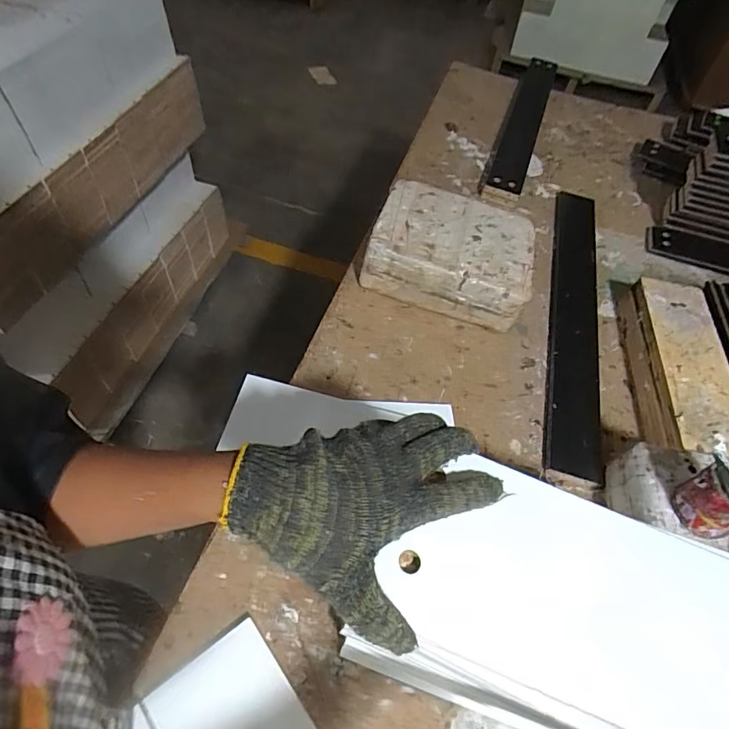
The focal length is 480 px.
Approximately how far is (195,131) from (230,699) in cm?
118.0

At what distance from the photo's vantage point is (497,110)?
3.091ft

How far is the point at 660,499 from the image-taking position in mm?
534

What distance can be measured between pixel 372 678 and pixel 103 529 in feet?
1.080

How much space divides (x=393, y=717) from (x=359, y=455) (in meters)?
0.336

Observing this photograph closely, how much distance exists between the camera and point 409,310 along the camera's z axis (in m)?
0.745

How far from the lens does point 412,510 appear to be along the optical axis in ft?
0.991

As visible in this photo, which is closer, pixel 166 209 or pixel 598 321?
pixel 598 321

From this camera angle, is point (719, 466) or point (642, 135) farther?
point (642, 135)

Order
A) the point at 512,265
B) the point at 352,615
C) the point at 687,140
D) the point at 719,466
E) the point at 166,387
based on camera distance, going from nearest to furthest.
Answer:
the point at 352,615
the point at 719,466
the point at 512,265
the point at 687,140
the point at 166,387

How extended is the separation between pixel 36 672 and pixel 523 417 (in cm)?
59.8

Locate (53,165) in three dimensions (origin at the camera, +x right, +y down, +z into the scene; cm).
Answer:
(-56.2, -35.9, 86.4)

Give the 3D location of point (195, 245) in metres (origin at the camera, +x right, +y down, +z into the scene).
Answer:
(-0.493, -0.348, 1.396)

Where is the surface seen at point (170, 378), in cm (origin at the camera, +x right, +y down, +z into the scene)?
(-57.2, 4.0, 140.7)

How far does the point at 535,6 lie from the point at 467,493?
2254 mm

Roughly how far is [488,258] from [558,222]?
286 millimetres

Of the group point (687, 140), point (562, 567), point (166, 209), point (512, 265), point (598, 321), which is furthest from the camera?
point (166, 209)

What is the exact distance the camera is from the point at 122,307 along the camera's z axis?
126.8 cm

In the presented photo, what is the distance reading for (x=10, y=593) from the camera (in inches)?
9.20

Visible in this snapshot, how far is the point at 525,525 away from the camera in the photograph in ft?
1.154

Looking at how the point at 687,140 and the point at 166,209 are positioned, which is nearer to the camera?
the point at 687,140

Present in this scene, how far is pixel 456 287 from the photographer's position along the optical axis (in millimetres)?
687

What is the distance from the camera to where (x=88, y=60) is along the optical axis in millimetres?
851
